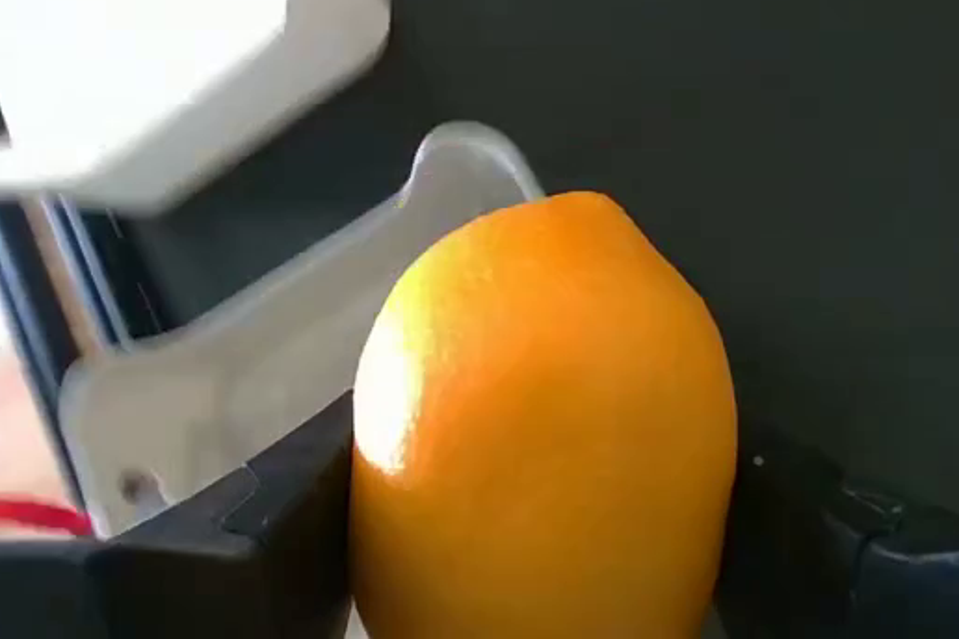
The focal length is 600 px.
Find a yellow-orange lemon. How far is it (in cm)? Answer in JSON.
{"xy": [547, 417], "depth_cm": 6.9}
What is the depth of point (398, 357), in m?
0.076
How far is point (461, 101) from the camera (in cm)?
26.9
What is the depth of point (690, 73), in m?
0.239
